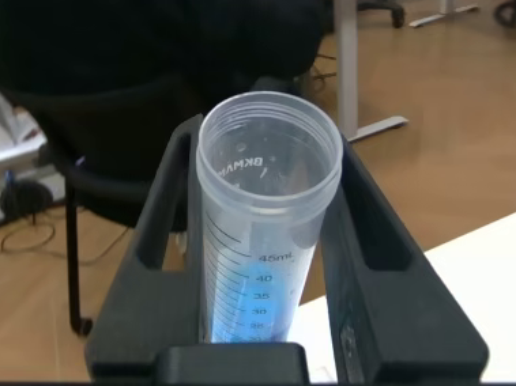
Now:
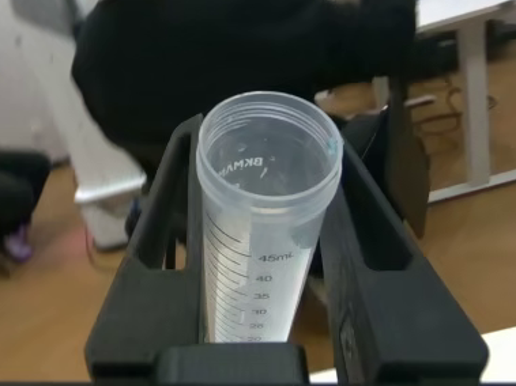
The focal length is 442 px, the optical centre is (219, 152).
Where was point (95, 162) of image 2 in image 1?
out of view
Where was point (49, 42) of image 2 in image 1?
out of view
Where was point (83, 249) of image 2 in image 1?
out of view
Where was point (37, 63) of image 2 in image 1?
out of view
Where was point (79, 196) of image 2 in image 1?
out of view
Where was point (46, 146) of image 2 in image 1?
out of view
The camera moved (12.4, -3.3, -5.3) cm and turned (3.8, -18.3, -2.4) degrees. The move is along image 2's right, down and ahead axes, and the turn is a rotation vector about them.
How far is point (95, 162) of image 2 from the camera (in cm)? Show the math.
Same point in image 1: out of view, so can't triangulate
Depth by eye: about 191.9 cm
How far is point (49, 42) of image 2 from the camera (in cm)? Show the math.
Same point in image 1: out of view, so can't triangulate
Depth by eye: about 169.3 cm
